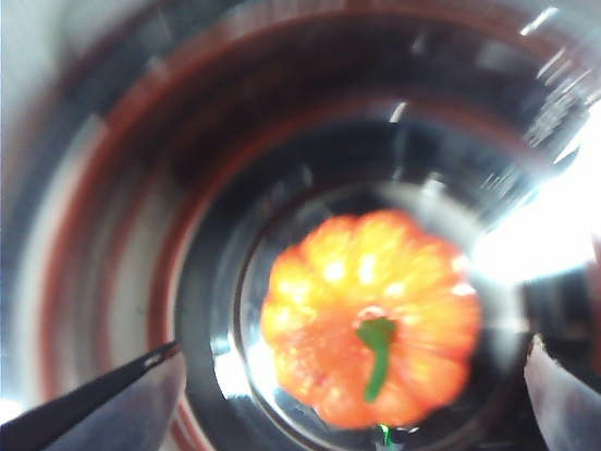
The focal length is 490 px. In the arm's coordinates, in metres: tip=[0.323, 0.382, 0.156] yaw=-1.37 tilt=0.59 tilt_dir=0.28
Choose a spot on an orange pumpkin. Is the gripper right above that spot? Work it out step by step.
Orange pumpkin: at (371, 316)
Spot straight below the gripper: (360, 357)
Offset right in the picture ≈ 0.003 m
Offset up in the picture ≈ 0.014 m
Picture right, in the arm's axes = (cos(yaw), sin(yaw)) = (cos(-1.37), sin(-1.37)) = (0.199, -0.980)
Picture up, in the arm's axes = (-sin(yaw), cos(yaw)) = (0.980, 0.199)
Move = offset right × picture right + offset up × picture up = 0.003 × (0.199, -0.980) + 0.014 × (0.980, 0.199) = (0.014, 0.000) m
New position = tip + move = (0.323, 0.382) + (0.014, 0.000) = (0.337, 0.382) m
Distance to move = √(0.014² + 0.000²) = 0.014 m
Lined up (within 0.02 m)? 0.014 < 0.02, so yes
